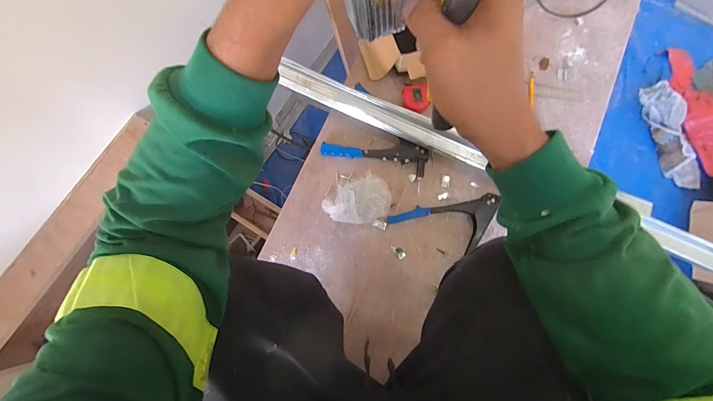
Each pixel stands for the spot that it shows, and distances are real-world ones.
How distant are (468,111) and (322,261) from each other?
21.03 inches

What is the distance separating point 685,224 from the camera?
1.28 m

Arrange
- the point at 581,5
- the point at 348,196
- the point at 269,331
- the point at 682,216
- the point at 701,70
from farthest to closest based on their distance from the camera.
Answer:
the point at 701,70 → the point at 682,216 → the point at 581,5 → the point at 348,196 → the point at 269,331

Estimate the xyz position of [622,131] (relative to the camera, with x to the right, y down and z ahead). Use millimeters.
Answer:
(1209, -314, 1460)

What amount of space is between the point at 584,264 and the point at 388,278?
1.592 feet

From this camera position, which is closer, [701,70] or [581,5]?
[581,5]

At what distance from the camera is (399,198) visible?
0.73 metres

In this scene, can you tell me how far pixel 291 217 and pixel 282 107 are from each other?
0.86 m

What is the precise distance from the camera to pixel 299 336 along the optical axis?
15.20 inches

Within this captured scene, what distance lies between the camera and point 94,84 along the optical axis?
25.28 inches

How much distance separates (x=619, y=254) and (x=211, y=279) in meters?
0.32

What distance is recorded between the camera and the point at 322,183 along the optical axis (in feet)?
2.40

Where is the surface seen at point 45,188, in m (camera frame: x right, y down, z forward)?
(-0.669, -0.026, 0.692)

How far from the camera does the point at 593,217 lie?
0.22 metres

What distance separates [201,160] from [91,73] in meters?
0.59

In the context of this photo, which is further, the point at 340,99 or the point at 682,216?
the point at 682,216

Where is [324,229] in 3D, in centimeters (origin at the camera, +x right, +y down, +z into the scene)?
(-7.1, 6.5, 71.6)

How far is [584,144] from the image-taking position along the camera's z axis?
0.74 metres

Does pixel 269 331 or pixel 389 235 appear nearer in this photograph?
pixel 269 331

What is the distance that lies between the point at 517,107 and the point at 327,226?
536mm

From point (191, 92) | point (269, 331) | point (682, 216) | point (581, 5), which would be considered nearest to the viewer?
point (191, 92)

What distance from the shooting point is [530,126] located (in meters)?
0.23

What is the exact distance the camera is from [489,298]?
34.3 centimetres
